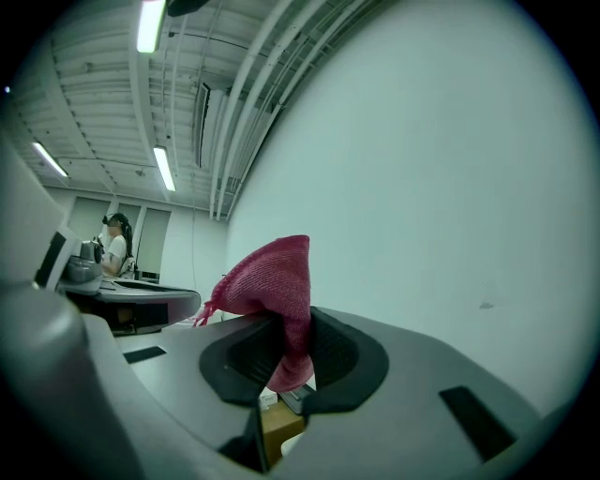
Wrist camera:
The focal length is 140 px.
(1) Can you tell if point [363, 296] is closer to the camera than the red cloth? (Y/N)
Solution: N
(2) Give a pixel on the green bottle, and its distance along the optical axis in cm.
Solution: I can't find the green bottle in this picture.
